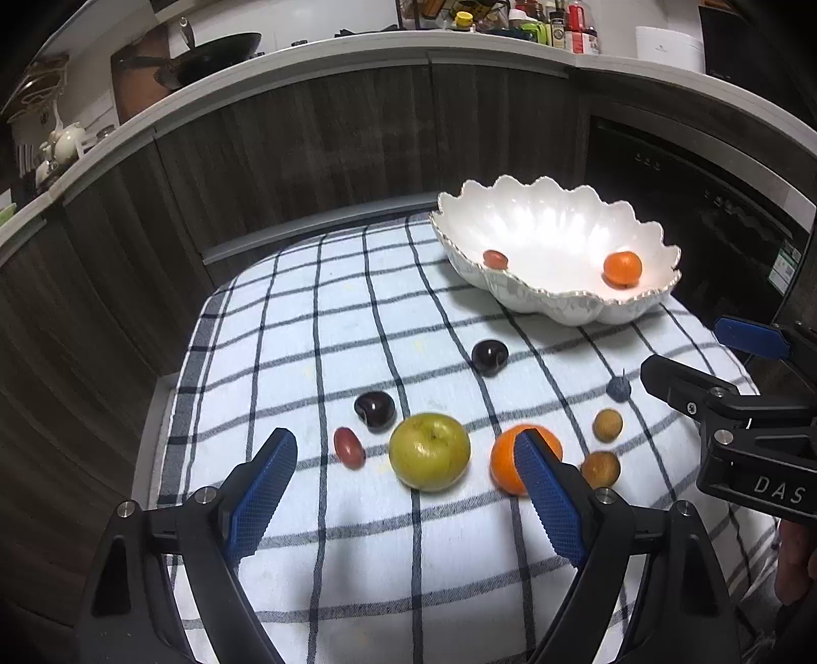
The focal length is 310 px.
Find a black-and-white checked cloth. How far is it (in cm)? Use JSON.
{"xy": [364, 568], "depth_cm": 15.1}
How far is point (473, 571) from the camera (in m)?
0.144
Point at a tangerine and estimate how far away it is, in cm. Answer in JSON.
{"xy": [622, 266], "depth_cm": 26.9}
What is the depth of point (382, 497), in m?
0.184
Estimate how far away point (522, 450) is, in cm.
10.6
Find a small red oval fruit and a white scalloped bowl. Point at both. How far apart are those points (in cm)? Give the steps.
Small red oval fruit: pixel (350, 450), depth ~ 19.7 cm
White scalloped bowl: pixel (557, 236), depth ~ 37.6 cm
Gap across the image ~ 33.0 cm
Depth gap = 37.6 - 19.7 = 17.9 cm
Straight-line distance = sqrt(gap across the image**2 + depth gap**2) = sqrt(33.0**2 + 17.9**2) = 37.5 cm
